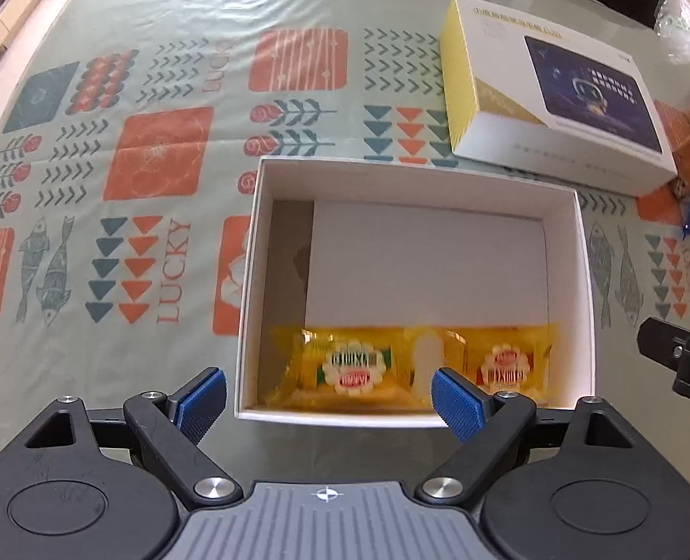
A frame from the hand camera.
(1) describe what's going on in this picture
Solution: an open white box sits on a pale green tablecloth with printed fish, triangles and flowers, and there are yellow wrapped packets along the near side of the box. a closed white and yellow box with a dark picture on top is at the upper right. a black gripper with blue pads reaches in from the bottom edge.
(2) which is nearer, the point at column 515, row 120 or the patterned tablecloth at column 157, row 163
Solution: the point at column 515, row 120
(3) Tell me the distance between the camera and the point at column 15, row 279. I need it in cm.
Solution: around 28.7 cm
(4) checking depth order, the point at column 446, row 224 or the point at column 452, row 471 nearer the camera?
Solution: the point at column 452, row 471
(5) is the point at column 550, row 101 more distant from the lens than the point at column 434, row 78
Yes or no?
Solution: no
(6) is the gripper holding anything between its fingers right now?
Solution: no, the fingers are open and empty
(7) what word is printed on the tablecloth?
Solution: it has the word "lucky" printed on it in reddish letters.
